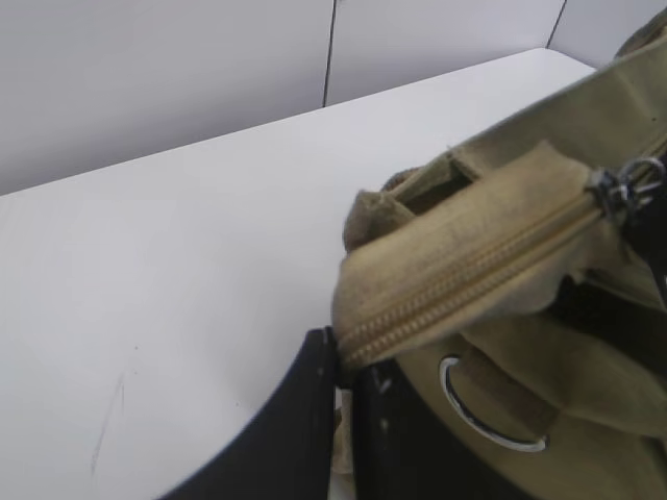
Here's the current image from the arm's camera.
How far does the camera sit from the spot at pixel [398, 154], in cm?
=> ~49.4 centimetres.
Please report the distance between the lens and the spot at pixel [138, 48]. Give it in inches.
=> ~16.8 inches.
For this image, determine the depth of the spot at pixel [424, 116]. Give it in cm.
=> ~55.8 centimetres.
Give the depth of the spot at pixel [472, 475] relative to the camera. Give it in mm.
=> ~66 millimetres.
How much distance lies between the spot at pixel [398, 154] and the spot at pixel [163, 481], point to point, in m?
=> ~0.344 metres.
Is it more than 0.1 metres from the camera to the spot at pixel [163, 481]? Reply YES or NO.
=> YES.
